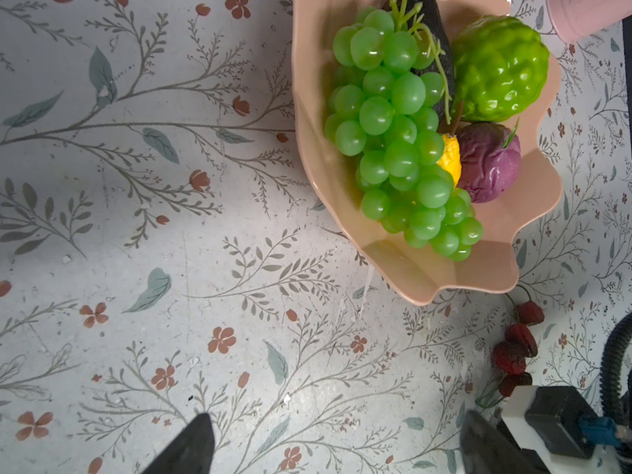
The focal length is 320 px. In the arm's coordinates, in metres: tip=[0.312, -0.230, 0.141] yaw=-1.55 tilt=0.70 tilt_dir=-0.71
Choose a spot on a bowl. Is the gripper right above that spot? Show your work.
Bowl: at (437, 288)
Where the gripper would land: (234, 340)
Gap right in the picture ≈ 0.122 m
Gap up in the picture ≈ 0.029 m
Picture right, in the arm's axes = (cos(yaw), sin(yaw)) = (cos(-1.55), sin(-1.55)) = (0.021, -1.000)
Picture up, in the arm's axes = (-sin(yaw), cos(yaw)) = (1.000, 0.021)
Move = gap right × picture right + gap up × picture up = 0.122 × (0.021, -1.000) + 0.029 × (1.000, 0.021) = (0.032, -0.121) m
New position = tip + move = (0.312, -0.230) + (0.032, -0.121) = (0.344, -0.351) m
Length of the move = √(0.032² + (-0.121)²) = 0.125 m
Lined up (within 0.02 m)? 0.125 ≥ 0.02, so no
